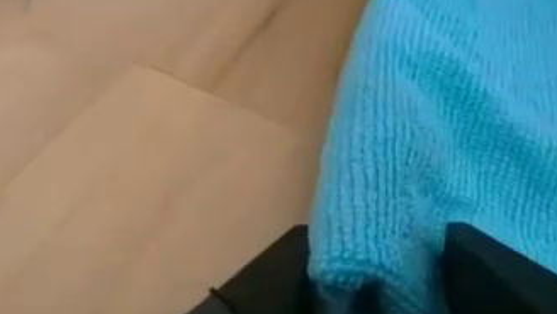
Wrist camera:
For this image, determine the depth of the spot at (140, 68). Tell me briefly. Roughly 14.3 cm from the viewpoint.
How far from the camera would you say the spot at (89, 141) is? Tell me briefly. Approximately 12.7 cm.
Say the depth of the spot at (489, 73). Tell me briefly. Approximately 14.6 cm.
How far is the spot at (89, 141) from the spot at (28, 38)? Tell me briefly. Close to 3.8 cm.
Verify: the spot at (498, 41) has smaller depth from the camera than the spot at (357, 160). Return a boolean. False
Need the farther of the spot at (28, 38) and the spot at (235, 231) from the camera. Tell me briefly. The spot at (28, 38) is further away.
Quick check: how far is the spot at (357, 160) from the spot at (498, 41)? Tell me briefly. My estimate is 8.0 cm.
